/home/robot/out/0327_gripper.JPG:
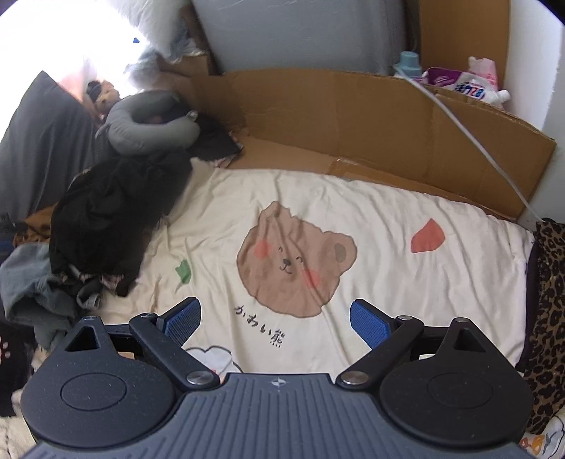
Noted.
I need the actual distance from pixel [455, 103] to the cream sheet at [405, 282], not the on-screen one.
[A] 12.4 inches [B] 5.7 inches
A

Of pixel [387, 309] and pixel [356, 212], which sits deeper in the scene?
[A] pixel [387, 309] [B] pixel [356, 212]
B

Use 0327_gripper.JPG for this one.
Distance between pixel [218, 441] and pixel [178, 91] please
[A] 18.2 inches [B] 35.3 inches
B

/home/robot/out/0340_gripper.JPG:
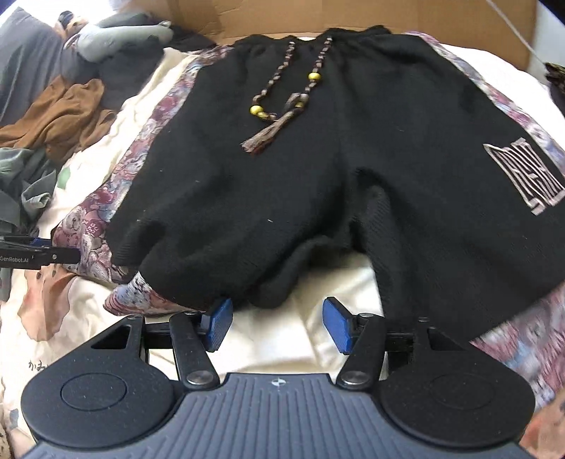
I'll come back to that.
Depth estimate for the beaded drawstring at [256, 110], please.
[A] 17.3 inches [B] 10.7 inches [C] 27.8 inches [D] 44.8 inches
B

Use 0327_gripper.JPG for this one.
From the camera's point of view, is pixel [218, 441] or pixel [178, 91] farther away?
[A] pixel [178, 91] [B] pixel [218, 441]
A

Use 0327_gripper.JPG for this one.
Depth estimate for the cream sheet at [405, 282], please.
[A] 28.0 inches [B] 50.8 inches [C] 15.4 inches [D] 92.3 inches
C

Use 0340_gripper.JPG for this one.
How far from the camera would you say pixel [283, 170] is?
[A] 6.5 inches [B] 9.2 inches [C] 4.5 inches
B

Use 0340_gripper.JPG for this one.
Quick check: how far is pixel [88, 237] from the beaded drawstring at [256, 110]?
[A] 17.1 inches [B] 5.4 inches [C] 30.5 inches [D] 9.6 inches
D

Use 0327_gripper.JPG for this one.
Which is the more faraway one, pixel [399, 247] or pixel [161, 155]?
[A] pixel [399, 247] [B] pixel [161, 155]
B

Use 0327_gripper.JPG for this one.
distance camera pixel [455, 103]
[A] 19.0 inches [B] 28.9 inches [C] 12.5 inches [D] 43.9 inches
C

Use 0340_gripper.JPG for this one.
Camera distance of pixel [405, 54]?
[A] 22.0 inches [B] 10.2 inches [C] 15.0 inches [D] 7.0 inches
B

